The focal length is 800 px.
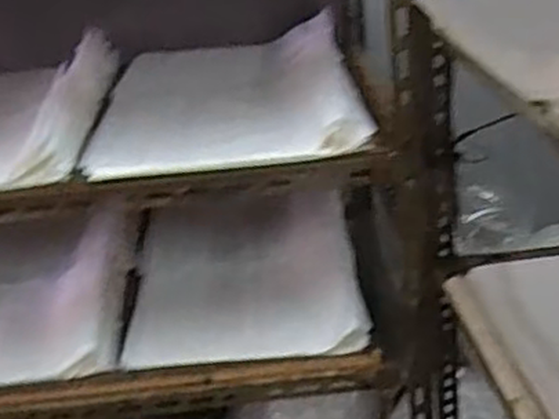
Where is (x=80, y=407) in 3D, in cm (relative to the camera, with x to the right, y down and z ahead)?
(-28.0, 27.9, 113.2)

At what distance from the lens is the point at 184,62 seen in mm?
1448

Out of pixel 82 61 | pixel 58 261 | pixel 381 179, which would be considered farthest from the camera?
pixel 58 261

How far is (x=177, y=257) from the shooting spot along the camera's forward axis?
1396 millimetres

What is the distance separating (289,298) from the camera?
1.247m

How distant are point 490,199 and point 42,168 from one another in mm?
1035

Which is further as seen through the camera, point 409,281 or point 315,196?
point 315,196

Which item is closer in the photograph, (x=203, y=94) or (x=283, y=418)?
(x=203, y=94)

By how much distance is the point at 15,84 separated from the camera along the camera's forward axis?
4.448 ft

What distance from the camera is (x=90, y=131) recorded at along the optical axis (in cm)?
111.1

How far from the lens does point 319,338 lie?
1143 mm

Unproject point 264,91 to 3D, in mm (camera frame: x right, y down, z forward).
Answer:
(-24, -187, 1253)

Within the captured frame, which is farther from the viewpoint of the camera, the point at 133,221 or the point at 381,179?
the point at 133,221

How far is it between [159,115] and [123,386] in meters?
0.402

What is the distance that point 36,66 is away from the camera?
4.504 feet

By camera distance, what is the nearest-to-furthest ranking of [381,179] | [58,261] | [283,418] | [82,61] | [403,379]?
[381,179] < [403,379] < [82,61] < [58,261] < [283,418]

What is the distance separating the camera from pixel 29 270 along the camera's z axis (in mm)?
1439

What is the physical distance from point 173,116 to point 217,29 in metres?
0.417

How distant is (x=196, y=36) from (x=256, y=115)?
0.430 metres

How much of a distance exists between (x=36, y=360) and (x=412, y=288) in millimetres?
565

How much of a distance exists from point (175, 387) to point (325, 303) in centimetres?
24.9

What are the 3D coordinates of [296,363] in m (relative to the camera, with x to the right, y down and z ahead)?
(0.023, 0.218, 1.145)

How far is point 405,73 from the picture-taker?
0.954 m
